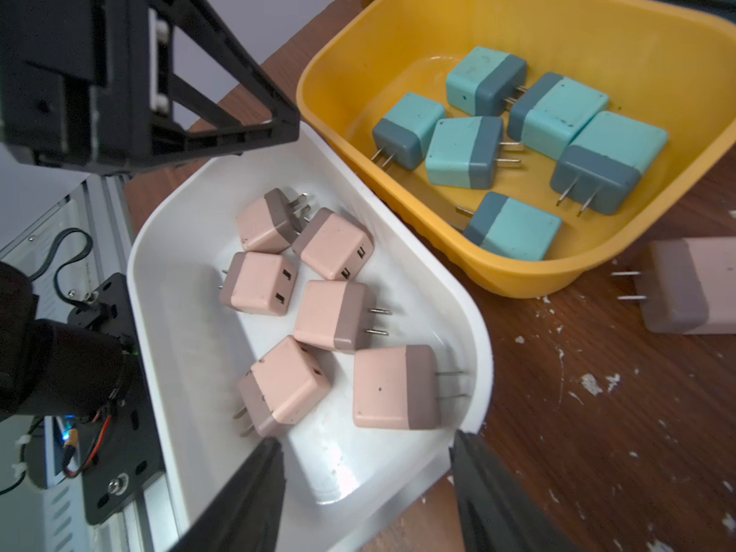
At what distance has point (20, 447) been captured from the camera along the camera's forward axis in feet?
0.859

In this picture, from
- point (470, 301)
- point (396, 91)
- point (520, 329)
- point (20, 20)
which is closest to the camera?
point (20, 20)

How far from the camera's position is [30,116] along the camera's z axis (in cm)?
8.1

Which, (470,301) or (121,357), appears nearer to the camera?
(470,301)

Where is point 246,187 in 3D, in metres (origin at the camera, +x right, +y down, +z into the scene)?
(-0.104, -0.070, 0.261)

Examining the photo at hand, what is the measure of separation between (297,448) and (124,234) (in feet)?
1.071

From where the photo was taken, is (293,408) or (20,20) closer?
(20,20)

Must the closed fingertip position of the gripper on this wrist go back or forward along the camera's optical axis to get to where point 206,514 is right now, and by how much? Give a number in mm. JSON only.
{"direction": "back", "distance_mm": 30}

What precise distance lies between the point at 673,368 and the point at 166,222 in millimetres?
336

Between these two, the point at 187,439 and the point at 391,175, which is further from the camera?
the point at 391,175

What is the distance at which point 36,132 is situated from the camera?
8.2 cm

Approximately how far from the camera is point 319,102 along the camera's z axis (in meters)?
0.260

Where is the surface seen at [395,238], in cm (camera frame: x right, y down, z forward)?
(1.5, -1.9, 17.2)

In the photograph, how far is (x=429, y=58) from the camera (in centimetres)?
29.7

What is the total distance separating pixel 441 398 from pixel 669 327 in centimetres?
11.7

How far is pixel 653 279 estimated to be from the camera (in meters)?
0.166

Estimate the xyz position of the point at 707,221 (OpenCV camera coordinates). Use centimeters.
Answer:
(20.2, -3.0, 19.1)

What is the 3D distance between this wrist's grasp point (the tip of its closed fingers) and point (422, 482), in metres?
0.039

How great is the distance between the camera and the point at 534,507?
0.066 meters

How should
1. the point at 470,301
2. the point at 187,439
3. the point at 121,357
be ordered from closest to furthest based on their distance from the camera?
the point at 470,301 < the point at 187,439 < the point at 121,357

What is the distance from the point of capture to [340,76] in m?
0.268

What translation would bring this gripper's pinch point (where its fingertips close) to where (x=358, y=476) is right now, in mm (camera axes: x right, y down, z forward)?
(-3, 60, 89)

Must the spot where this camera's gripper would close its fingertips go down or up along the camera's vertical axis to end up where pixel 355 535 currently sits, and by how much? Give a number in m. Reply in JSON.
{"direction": "down", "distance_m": 0.040}

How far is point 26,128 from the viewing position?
8.1cm

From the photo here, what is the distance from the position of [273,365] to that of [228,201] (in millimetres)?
142

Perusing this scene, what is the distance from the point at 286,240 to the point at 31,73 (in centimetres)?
17.9

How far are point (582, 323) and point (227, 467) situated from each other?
8.63 inches
